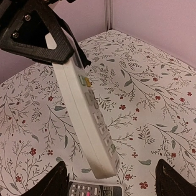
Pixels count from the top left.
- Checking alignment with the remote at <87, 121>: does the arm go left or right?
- Left.
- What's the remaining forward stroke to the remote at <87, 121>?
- 3.0 cm.
